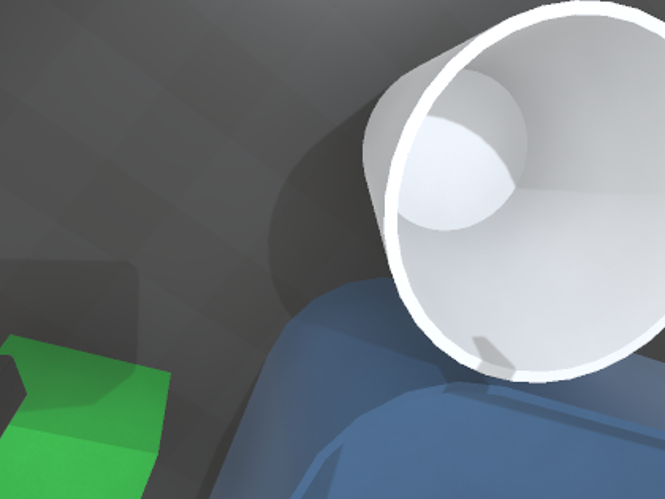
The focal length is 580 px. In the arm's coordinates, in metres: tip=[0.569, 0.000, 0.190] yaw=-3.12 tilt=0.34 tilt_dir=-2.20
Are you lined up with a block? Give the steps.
Block: pixel (62, 466)
Going straight down, the gripper lands at: (284, 203)
Gap right in the picture ≈ -0.066 m
Gap up in the picture ≈ -0.058 m
Picture right, in the arm's axes = (cos(yaw), sin(yaw)) = (cos(-3.12), sin(-3.12)) = (-1.000, -0.022)
Picture up, in the arm's axes = (-sin(yaw), cos(yaw)) = (0.022, -1.000)
Move = gap right × picture right + gap up × picture up = -0.066 × (-1.000, -0.022) + (-0.058) × (0.022, -1.000) = (0.065, 0.059) m
Goal = tip + move = (0.569, 0.000) + (0.065, 0.059) = (0.634, 0.059) m
Length of the move = √(0.065² + 0.059²) = 0.088 m
Lined up (within 0.02 m)? 0.088 ≥ 0.02, so no
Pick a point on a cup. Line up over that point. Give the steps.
Cup: pixel (553, 187)
Going straight down, the gripper lands at: (284, 203)
Gap right in the picture ≈ 0.090 m
Gap up in the picture ≈ 0.006 m
Picture right, in the arm's axes = (cos(yaw), sin(yaw)) = (cos(-3.12), sin(-3.12)) = (-1.000, -0.022)
Picture up, in the arm's axes = (-sin(yaw), cos(yaw)) = (0.022, -1.000)
Move = gap right × picture right + gap up × picture up = 0.090 × (-1.000, -0.022) + 0.006 × (0.022, -1.000) = (-0.090, -0.008) m
Goal = tip + move = (0.569, 0.000) + (-0.090, -0.008) = (0.479, -0.008) m
Length of the move = √((-0.090)² + (-0.008)²) = 0.090 m
Lined up before moving (within 0.02 m)? 0.090 ≥ 0.02, so no
